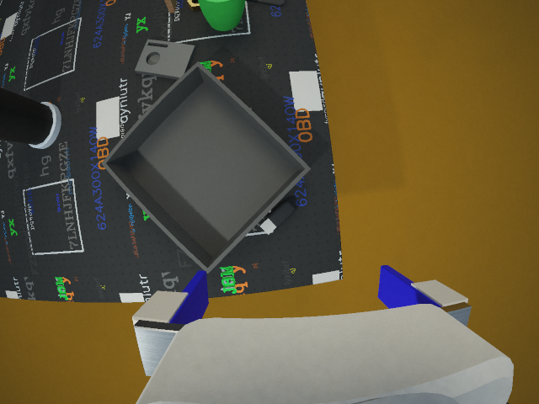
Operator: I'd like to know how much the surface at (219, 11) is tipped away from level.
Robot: 87°
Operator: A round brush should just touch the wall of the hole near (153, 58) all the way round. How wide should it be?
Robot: 26 millimeters
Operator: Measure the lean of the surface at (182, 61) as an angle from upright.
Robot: 89°
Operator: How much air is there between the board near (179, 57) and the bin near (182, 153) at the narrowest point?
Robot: 21 millimeters
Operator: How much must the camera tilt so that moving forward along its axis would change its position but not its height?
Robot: 84°
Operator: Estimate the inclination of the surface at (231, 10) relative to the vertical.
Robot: 3°
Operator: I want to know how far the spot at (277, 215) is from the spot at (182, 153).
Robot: 179 millimeters
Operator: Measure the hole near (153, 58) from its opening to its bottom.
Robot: 11 millimeters
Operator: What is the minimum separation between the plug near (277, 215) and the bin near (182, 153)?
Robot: 9 millimeters
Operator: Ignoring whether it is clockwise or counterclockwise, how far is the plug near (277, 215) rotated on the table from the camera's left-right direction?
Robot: 43°
